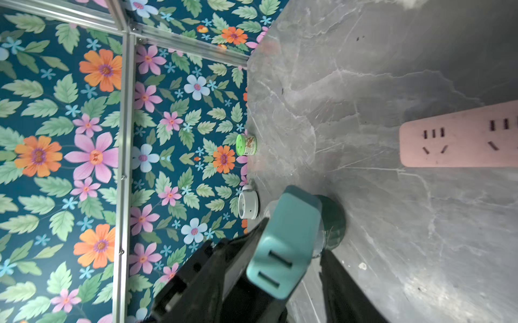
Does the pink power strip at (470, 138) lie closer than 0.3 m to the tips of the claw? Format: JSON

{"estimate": true}

